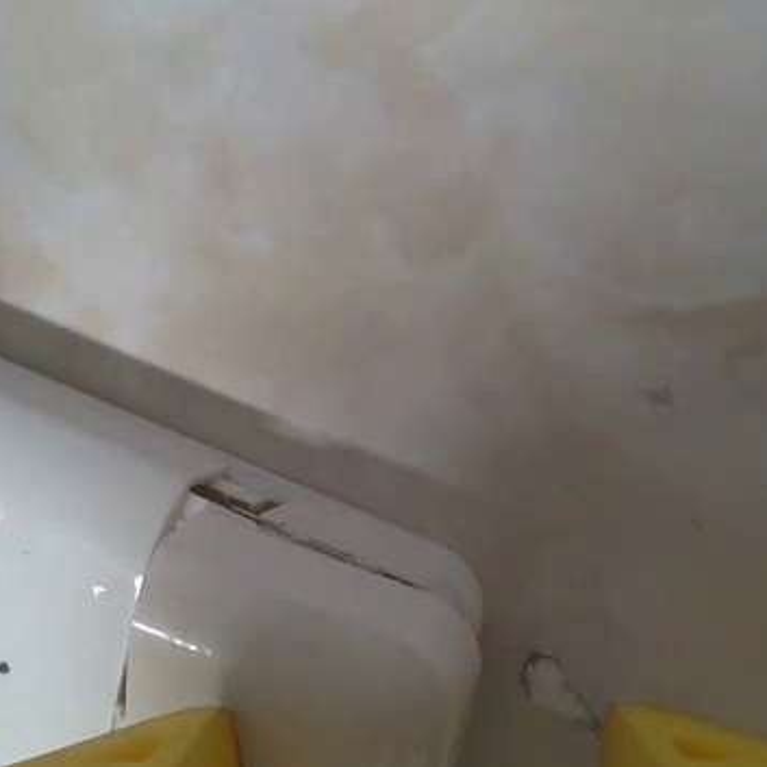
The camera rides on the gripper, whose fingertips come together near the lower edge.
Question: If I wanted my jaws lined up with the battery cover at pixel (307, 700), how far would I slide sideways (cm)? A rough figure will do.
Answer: left by 1

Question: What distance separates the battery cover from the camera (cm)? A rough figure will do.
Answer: 9

